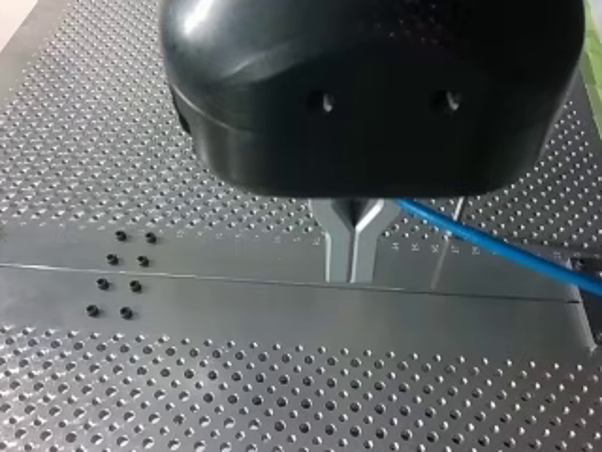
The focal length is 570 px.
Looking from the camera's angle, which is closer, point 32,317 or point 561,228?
point 32,317

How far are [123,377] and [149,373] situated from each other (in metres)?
0.021

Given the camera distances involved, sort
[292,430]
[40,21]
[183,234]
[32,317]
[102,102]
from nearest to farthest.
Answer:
[292,430], [32,317], [183,234], [102,102], [40,21]

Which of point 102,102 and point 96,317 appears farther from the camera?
point 102,102

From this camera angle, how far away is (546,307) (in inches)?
20.72

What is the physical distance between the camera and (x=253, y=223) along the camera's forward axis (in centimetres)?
59.4

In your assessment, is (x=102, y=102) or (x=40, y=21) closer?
(x=102, y=102)

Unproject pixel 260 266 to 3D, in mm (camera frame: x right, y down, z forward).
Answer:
(-39, 40, 556)

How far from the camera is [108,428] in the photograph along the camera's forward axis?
448 mm

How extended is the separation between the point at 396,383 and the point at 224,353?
14.8 centimetres

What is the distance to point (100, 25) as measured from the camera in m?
0.849

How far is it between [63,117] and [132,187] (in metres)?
0.158

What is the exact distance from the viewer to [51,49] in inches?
31.66

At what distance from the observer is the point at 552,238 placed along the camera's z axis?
0.583m

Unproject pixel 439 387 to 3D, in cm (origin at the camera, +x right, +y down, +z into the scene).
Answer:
(11.5, 13.4, 47.2)

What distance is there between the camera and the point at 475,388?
0.472 meters

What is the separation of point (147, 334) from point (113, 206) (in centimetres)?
16.8

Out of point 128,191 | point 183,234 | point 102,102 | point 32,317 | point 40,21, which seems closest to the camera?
point 32,317

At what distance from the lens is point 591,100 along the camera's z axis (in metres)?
0.739

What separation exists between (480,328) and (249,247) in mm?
233

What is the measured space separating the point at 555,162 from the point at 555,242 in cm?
12.3

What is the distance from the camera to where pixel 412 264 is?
0.559m

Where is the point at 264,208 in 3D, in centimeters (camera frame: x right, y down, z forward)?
(-3.9, -1.9, 60.9)
